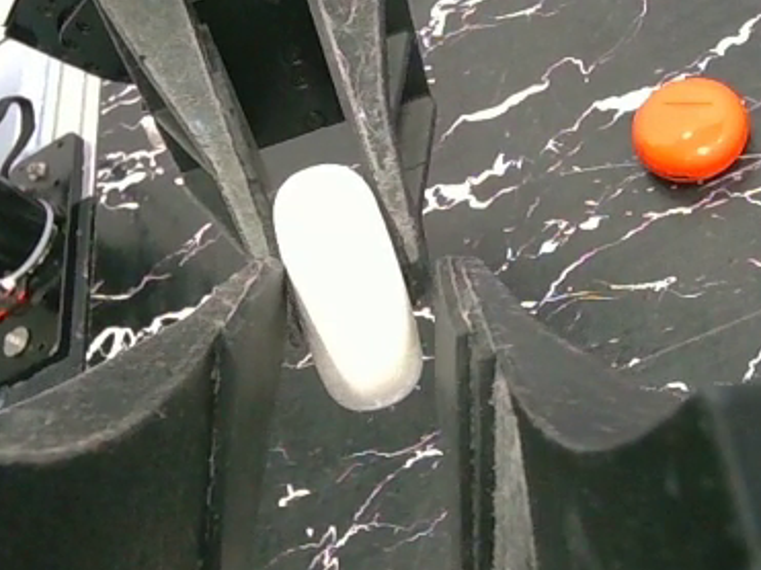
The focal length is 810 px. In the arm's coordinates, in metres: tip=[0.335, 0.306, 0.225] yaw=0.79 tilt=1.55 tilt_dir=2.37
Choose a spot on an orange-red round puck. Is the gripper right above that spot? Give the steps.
Orange-red round puck: at (692, 128)
Where the gripper would land: (359, 270)
Offset right in the picture ≈ 0.064 m
Offset up in the picture ≈ 0.150 m
Picture right, in the arm's axes = (cos(yaw), sin(yaw)) = (cos(0.79), sin(0.79)) = (0.704, 0.710)
Picture up, in the arm's axes = (-sin(yaw), cos(yaw)) = (-0.710, 0.704)
Move = offset right · picture right + offset up · picture up = 0.064 · (0.704, 0.710) + 0.150 · (-0.710, 0.704) = (-0.061, 0.151) m
Goal = tip + move = (0.335, 0.306) + (-0.061, 0.151) = (0.274, 0.457) m
Distance to move = √((-0.061)² + 0.151²) = 0.163 m
Lined up (within 0.02 m)? 0.163 ≥ 0.02, so no
